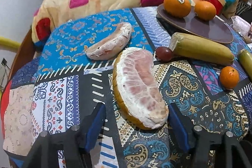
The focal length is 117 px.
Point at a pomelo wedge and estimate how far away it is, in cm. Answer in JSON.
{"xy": [138, 85], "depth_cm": 11.6}
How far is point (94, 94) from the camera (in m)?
0.130
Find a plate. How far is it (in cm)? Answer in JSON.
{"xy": [195, 26], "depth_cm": 22.7}
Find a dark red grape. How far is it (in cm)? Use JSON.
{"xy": [163, 53], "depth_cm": 15.8}
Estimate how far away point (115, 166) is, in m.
0.083
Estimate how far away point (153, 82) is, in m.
0.124
